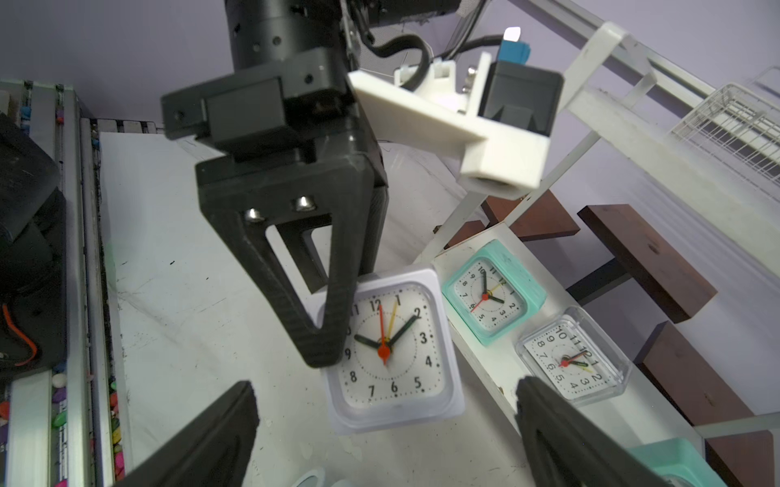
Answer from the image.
The clock at (494, 293), left of the hand or right of it? Right
How far is the clock at (494, 293) in front of your fingers, counting only the gripper's forward direction? About 121 millimetres
